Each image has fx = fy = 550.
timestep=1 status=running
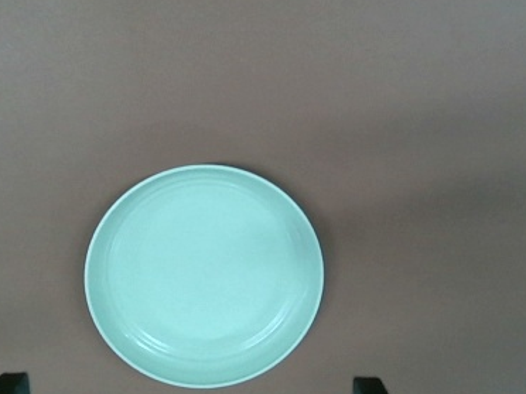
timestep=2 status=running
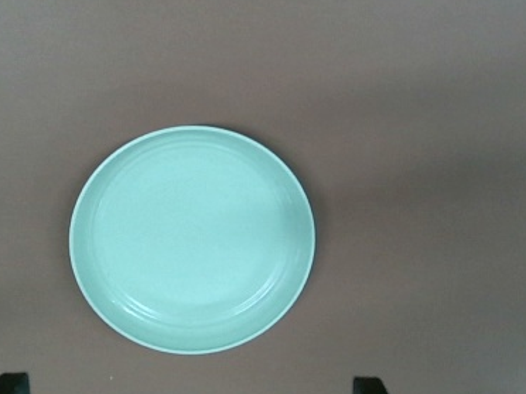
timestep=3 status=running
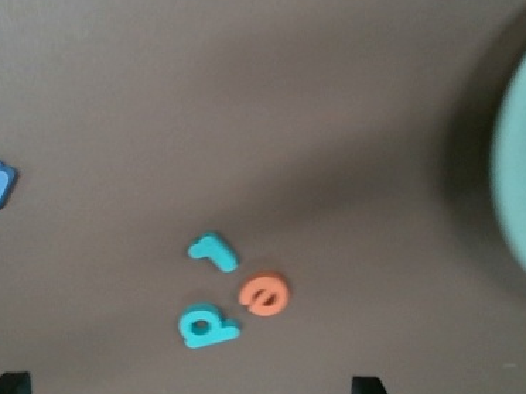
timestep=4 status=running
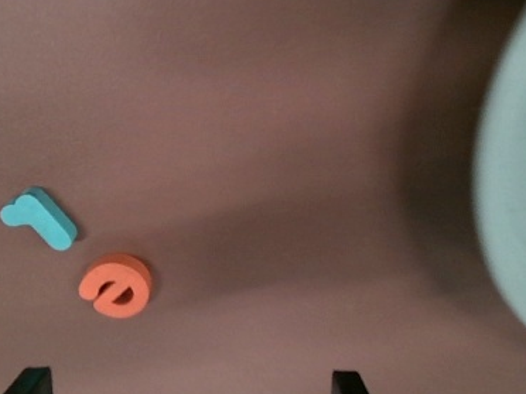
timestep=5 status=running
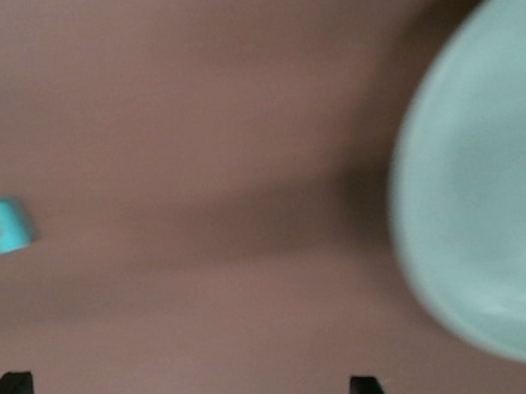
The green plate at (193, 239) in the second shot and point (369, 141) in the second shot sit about 0.17 metres from each other.
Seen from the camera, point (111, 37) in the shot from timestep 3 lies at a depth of 0.27 metres.
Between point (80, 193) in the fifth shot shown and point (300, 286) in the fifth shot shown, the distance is 0.11 metres.
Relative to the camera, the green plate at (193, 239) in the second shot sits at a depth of 0.46 metres.
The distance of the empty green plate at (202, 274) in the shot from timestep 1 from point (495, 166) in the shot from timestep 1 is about 0.27 metres.
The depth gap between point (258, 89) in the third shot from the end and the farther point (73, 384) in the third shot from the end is 0.05 metres.
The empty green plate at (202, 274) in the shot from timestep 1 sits 0.48 metres from the camera.
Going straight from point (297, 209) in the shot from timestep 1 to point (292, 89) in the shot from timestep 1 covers 0.10 metres.
